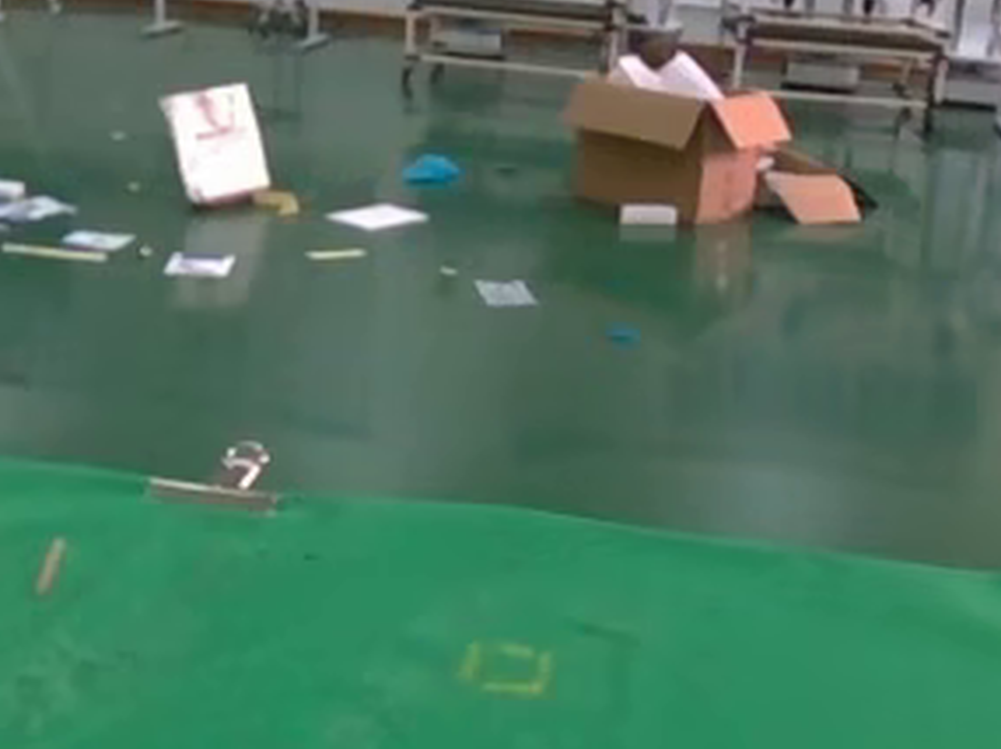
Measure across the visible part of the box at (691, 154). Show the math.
True size ≈ 57.7 cm
Edges: (576, 142), (757, 162)
Size in the image = √((757 − 576)² + (162 − 142)²) = 182 px
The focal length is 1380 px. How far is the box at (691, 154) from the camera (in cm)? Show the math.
Distance from the camera = focal length × true size / size in the image = 1380 × 57.7 / 182 = 437.5 cm
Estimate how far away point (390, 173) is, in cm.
406.0
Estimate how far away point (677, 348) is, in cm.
302.1
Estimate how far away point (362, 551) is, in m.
0.728
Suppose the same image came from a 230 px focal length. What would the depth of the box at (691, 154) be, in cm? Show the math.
Distance from the camera = focal length × true size / size in the image = 230 × 57.7 / 182 = 72.9 cm
